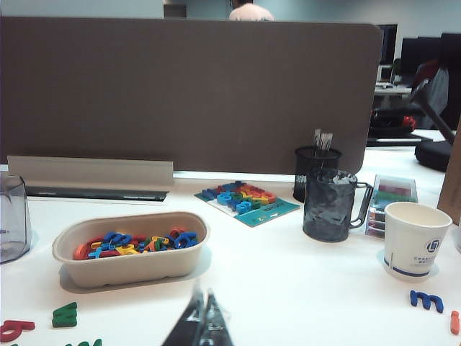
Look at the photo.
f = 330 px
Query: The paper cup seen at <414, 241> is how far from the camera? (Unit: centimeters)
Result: 39.7 cm
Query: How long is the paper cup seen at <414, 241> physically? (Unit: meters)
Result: 0.099 m
